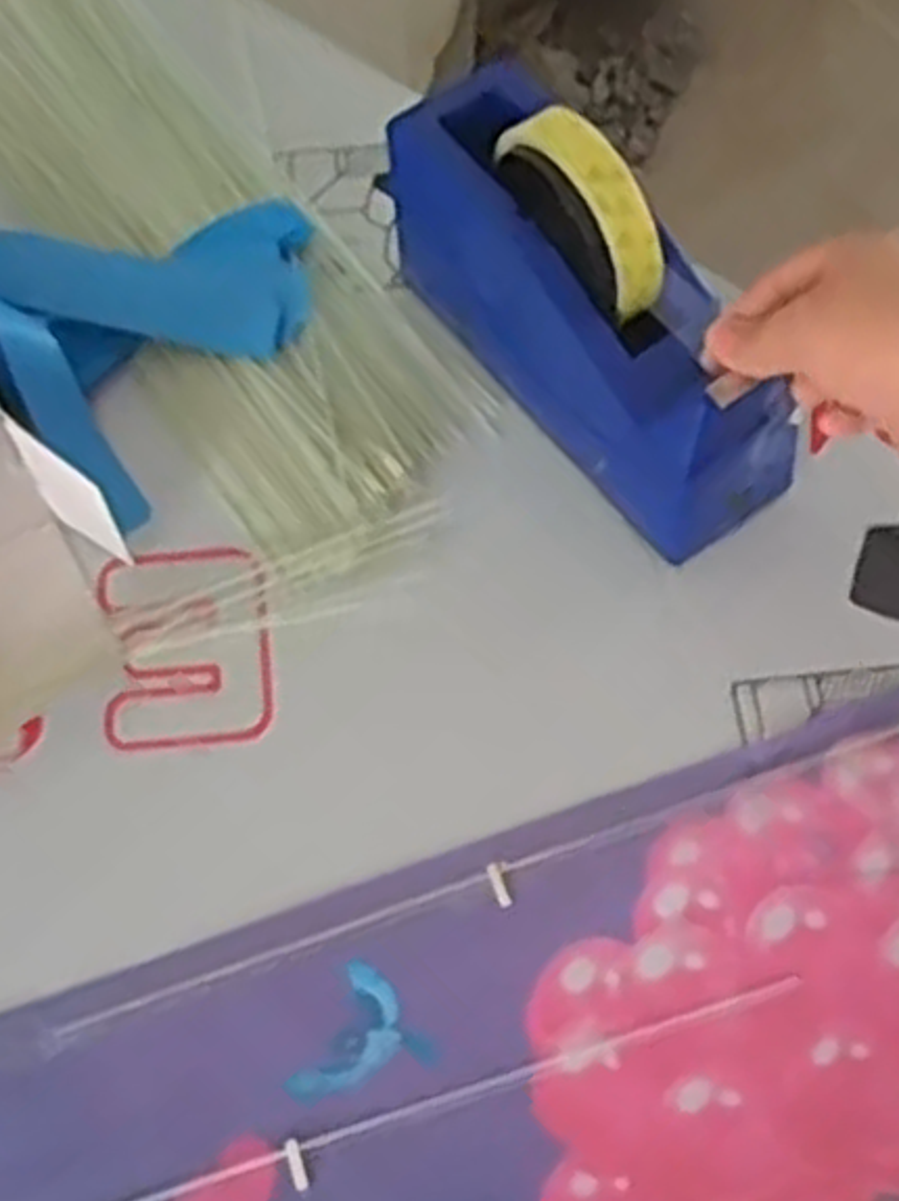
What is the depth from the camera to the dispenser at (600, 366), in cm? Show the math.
Edge pixels: (410, 105), (755, 515)
Actual span parallel to the image plane ≈ 22.4 cm
Span in the image = sqrt((755 - 410)^2 + (515 - 105)^2) = 536 px
Focal length ≈ 1370 px
Depth = focal length * actual span / span in the image = 1370 * 22.4 / 536 = 57.3 cm
